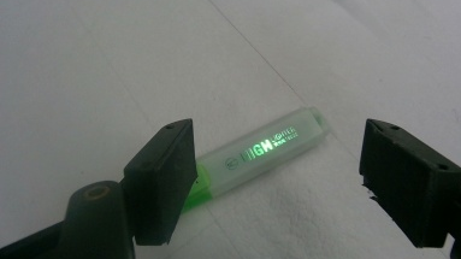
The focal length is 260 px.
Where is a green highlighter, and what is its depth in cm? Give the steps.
Position in the image: (265, 149)
Edge pixels: (239, 139), (257, 175)
Apparent size = √((257 - 239)² + (175 - 139)²) = 40 px
Physical size ≈ 2.3 cm
Distance from the camera = focal length · physical size / apparent size = 260 · 2.3 / 40 = 14.9 cm
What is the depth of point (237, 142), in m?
0.152
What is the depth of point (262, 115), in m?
0.175
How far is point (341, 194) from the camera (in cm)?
15.9
